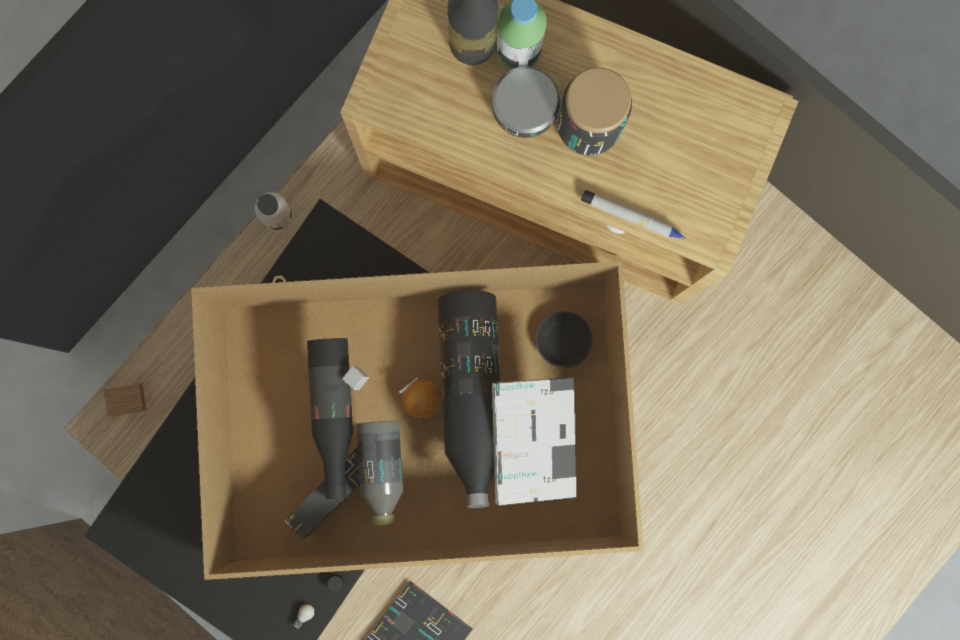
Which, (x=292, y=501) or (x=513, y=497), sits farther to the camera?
(x=292, y=501)

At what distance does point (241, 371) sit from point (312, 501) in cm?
24.6

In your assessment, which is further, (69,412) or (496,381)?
(69,412)

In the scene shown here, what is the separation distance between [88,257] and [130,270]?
10.48 inches

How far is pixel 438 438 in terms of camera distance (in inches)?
80.66

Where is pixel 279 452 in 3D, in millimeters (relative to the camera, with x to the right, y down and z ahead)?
(-308, 203, 2045)

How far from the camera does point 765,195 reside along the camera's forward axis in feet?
6.86

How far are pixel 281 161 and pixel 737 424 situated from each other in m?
1.20

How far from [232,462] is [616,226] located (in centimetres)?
73.9

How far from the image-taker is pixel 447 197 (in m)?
2.07

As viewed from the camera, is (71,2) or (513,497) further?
(71,2)

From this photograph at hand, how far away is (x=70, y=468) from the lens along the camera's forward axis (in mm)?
2724

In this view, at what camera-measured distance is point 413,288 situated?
196.8 cm

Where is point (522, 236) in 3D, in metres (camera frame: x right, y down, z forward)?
(0.066, -0.129, 2.065)

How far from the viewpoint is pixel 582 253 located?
2.06 meters

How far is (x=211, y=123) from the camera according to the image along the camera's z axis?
8.055ft

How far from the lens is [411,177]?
2.07 meters

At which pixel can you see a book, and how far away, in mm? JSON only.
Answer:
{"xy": [534, 440], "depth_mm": 1901}

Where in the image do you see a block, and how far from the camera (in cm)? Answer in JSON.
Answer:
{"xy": [124, 400], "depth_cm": 203.1}
